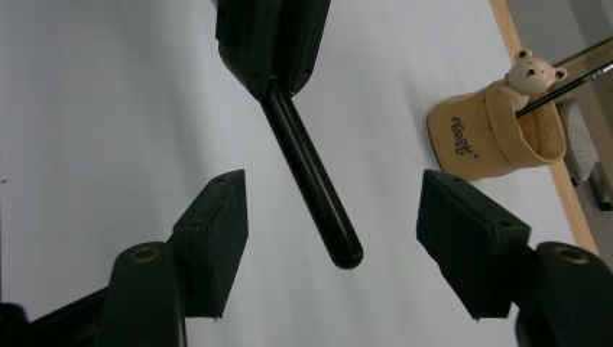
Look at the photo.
I want to know how far the point at <609, 132> is from the camera. In millimeters, please. 1130 mm
What is the distance between the camera and the point at <20, 275>? In millimeters, please. 143 mm
Estimate depth: the point at <431, 55>. In millimeters, please. 334 mm
What's the range from the camera to the point at <451, 207>? In millimeters, please. 82 mm
Please identify which of the point at <282, 161> and the point at <210, 223> is nearest the camera. the point at <210, 223>
